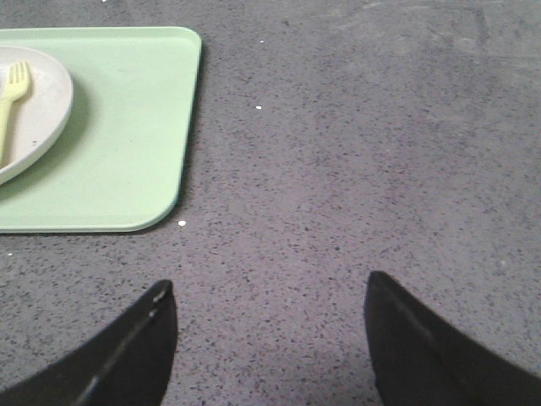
**Dragging the plate at x=38, y=117 to the right in the image: toward the centre or away from the centre?**
toward the centre

**To centre the fork at x=18, y=84 in the photo, should the fork at x=18, y=84 be slid left or right, as seen from the camera?**
right

**Moving sideways, through which edge could the plate at x=38, y=117 leave the frame only after the longer trip: left or right?**
right

